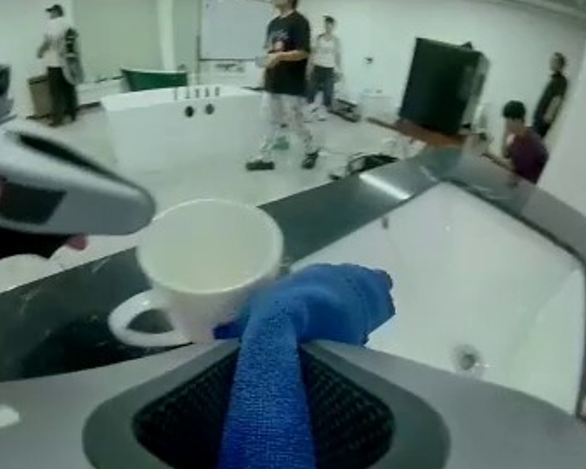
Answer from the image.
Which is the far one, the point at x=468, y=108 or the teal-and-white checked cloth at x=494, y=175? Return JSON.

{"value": null}

If you stretched a string from the point at x=453, y=203 straight to the point at x=325, y=128, how long would it be? Report lengths in meters. Return JSON.

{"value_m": 3.425}

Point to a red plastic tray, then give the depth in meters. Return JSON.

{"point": null, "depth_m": null}

Find a blue cloth and give the pixel. Return JSON.

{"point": [271, 431]}

